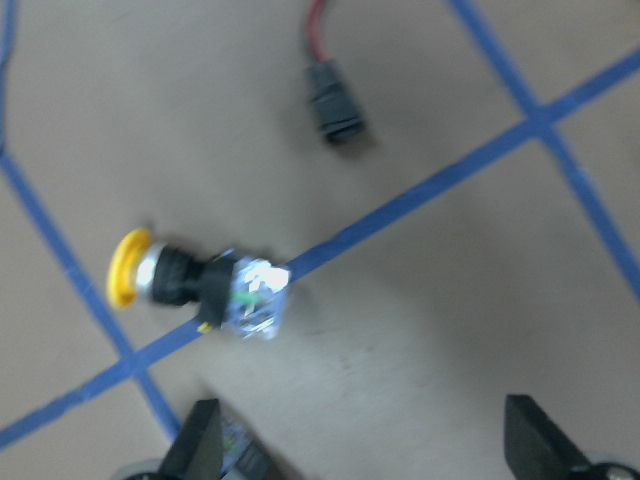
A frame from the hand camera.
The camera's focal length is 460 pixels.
**Question:** The yellow button at column 201, row 285: how far above or below the gripper axis, as the wrist camera sees it (m)?
**Answer:** Up: 0.032 m

**Question:** How far in front of the tool tip does the yellow button at column 201, row 285 sit along the approach axis, ignoring sideways offset (m)?
**Answer:** ~0.050 m

**Question:** Left/right offset of the yellow button at column 201, row 285 with respect to the end effector (m)?
**Answer:** Left: 0.067 m

